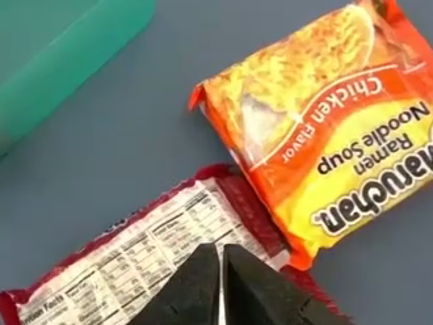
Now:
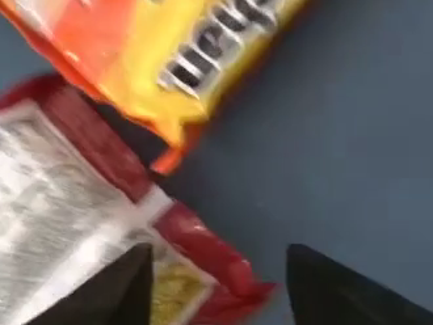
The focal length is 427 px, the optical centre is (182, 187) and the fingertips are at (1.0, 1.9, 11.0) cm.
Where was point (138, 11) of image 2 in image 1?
[312, 176]
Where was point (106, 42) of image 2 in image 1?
[289, 186]
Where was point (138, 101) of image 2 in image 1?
[297, 226]
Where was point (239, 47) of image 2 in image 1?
[359, 217]
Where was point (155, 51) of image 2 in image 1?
[315, 203]
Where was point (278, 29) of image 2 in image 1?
[378, 214]
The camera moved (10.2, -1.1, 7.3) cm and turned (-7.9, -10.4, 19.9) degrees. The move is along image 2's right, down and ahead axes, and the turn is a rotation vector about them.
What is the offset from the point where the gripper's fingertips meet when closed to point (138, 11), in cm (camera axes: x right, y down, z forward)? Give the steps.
Same point in image 1: (312, 176)
Lens distortion: small
With the camera's turn undone = (312, 176) rotated by (7.9, 10.4, -19.9) degrees = (381, 52)
Disparity in x = 381 - 138 = 243 px
Pixels from centre = 381 - 182 = 199 px
Depth = (focal length · move right - pixels from centre · move ahead) / disparity = (427 · 10.2 - 199 · 7.3) / 243 = (4355.4 - 1452.7) / 243 = 2902.7 / 243 = 11.9 cm
Right of the camera = (x - centre x) · depth / focal length = (138 - 182) · 11.9 / 427 = -1.2 cm
Down from the camera = (y - centre y) · depth / focal length = (11 - 187) · 11.9 / 427 = -4.9 cm
Offset = (right, down, depth) - fingertips = (-1.2, -4.9, 11.9) - (1.0, 1.9, 11.0) = (-2.2, -6.8, 0.9) cm
Is that point where the fingertips would close? no
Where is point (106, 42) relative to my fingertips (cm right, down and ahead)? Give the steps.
Same point in image 1: (289, 186)
Lens distortion: small
With the camera's turn undone = (289, 186) rotated by (7.9, 10.4, -19.9) degrees = (359, 72)
Disparity in x = 359 - 106 = 253 px
Pixels from centre = 359 - 182 = 177 px
Depth = (focal length · move right - pixels from centre · move ahead) / disparity = (427 · 10.2 - 177 · 7.3) / 253 = (4355.4 - 1292.1) / 253 = 3063.3 / 253 = 12.1 cm
Right of the camera = (x - centre x) · depth / focal length = (106 - 182) · 12.1 / 427 = -2.2 cm
Down from the camera = (y - centre y) · depth / focal length = (42 - 187) · 12.1 / 427 = -4.1 cm
Offset = (right, down, depth) - fingertips = (-2.2, -4.1, 12.1) - (1.0, 1.9, 11.0) = (-3.2, -6.0, 1.1) cm
Is that point where the fingertips would close? no
